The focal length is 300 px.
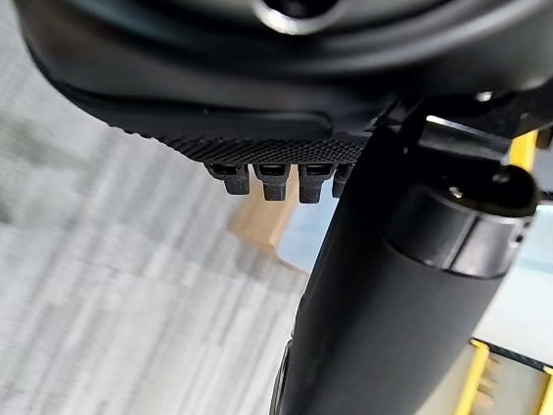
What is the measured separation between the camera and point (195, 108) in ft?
0.207

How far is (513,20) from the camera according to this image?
0.041 m

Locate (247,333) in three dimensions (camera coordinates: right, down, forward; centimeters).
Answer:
(-11.0, 47.9, 112.1)

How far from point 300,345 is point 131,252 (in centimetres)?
71.9

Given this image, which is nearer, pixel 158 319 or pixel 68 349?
pixel 68 349

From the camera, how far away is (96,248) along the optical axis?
667 mm

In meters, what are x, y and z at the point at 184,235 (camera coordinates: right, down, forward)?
(-0.246, 0.077, 0.821)

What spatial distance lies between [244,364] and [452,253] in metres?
1.262

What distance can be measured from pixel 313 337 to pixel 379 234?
0.043 meters

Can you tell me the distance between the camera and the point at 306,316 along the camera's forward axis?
0.310 ft

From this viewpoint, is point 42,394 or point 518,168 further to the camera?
point 42,394

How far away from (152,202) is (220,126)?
2.360 feet

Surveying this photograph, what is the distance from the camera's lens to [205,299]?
0.927 metres

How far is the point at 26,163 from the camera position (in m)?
0.549

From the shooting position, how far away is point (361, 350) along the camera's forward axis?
0.080 metres

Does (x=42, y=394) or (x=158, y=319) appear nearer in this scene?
(x=42, y=394)

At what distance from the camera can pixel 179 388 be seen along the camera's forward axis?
3.075 feet

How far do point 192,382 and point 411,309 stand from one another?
1.095 metres

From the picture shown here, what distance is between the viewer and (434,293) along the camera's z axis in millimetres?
67

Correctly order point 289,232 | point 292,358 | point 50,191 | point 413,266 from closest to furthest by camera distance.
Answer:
point 413,266 → point 292,358 → point 50,191 → point 289,232

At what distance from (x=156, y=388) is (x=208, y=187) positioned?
0.605 metres

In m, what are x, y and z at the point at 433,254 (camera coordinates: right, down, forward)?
(0.034, 0.010, 0.062)

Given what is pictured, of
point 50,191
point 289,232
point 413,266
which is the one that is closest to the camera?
point 413,266
